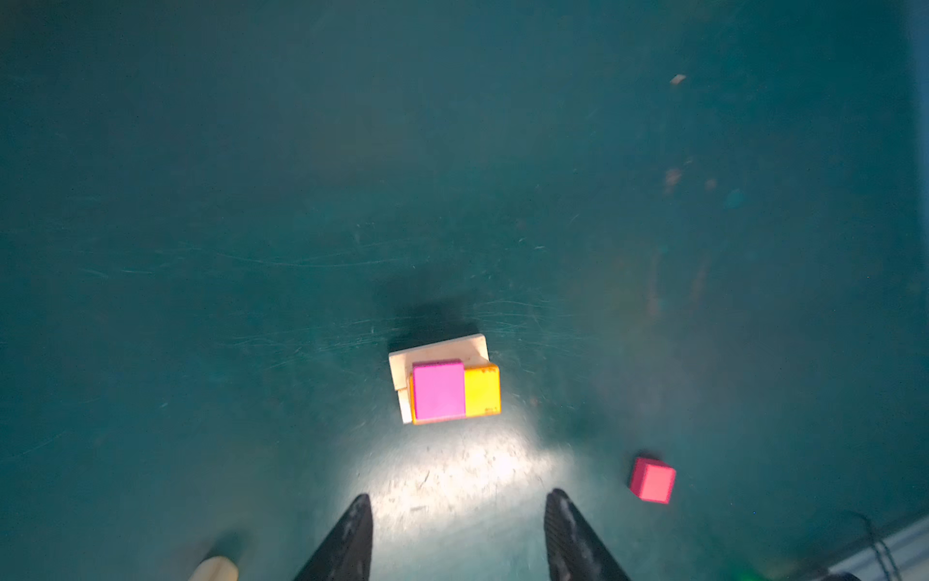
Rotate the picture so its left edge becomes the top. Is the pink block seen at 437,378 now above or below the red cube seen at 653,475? above
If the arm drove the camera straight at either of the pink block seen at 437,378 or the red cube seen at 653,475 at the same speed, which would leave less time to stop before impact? the pink block
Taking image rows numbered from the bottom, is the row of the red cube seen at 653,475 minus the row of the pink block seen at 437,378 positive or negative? negative
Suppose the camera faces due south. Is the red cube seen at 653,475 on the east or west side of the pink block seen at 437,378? west
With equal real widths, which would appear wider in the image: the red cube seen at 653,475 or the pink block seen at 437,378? the pink block
